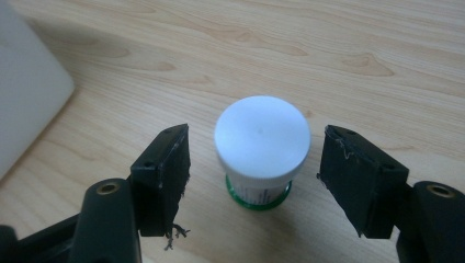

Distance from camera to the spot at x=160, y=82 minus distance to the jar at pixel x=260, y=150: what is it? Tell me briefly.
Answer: 9.6 centimeters behind.
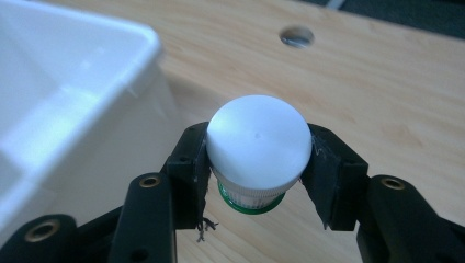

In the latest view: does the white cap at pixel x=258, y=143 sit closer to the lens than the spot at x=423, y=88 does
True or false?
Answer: true
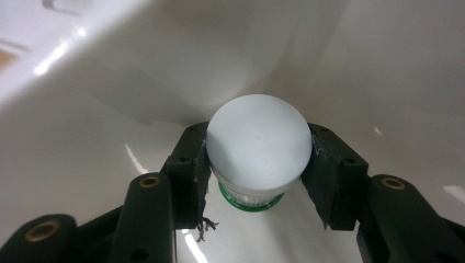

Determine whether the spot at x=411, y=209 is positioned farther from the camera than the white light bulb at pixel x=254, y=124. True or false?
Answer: false
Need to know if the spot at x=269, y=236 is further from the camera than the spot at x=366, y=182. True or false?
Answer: true
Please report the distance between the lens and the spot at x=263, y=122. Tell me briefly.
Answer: 9.1 centimeters.
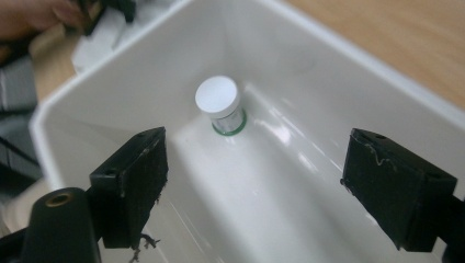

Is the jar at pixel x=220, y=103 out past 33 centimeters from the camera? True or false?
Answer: false
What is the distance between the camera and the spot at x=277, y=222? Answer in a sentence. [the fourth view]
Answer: Its depth is about 22.0 centimeters.
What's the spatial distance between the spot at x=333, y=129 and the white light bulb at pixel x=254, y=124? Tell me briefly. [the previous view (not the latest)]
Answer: Around 9.1 centimeters, point to point.
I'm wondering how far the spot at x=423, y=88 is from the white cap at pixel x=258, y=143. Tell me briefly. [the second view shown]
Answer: Approximately 29.3 centimeters.
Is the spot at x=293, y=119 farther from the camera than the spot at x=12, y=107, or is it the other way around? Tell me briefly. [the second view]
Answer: The spot at x=12, y=107, by depth.
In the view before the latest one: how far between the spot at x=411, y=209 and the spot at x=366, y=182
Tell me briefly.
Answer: approx 1.4 centimeters
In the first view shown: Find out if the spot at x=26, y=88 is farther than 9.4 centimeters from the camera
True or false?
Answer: true
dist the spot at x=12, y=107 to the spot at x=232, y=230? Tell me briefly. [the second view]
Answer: 30.3 centimeters or so.
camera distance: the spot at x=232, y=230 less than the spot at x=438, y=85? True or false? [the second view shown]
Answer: true
